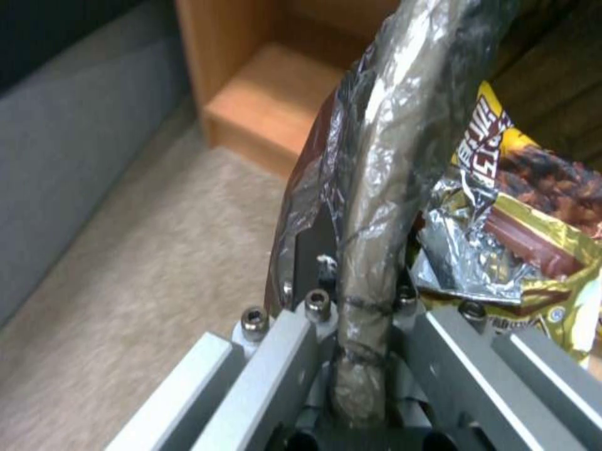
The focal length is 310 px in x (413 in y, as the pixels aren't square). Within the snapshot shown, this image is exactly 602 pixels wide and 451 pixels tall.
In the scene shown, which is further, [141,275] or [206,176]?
[206,176]

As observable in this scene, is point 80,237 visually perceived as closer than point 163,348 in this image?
No

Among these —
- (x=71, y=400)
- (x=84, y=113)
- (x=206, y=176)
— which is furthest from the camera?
(x=206, y=176)

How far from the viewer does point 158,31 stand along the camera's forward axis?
0.501m

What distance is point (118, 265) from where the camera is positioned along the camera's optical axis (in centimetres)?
43.7

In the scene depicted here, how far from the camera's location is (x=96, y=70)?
0.409m

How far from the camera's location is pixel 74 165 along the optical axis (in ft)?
1.333

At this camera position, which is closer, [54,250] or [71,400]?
[71,400]

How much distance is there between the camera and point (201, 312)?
413 millimetres

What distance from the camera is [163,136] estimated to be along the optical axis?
560 mm

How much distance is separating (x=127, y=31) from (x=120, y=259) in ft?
0.818

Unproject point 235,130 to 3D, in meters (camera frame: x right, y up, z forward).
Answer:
(-0.106, 0.119, 0.495)

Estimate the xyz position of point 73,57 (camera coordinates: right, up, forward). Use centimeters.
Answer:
(-28.2, 15.9, 37.4)

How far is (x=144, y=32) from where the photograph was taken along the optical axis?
47.3cm

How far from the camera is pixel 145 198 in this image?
0.494m

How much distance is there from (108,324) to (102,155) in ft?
0.617

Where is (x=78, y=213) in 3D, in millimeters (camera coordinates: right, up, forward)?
(-315, 16, 430)

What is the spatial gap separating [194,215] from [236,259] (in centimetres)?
9.5

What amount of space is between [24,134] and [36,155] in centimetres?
2.1

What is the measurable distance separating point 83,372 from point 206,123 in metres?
0.319

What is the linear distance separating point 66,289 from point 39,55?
0.222 meters

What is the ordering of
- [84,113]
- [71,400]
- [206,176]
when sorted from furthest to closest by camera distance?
[206,176] > [84,113] > [71,400]

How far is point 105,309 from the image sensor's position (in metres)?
0.406
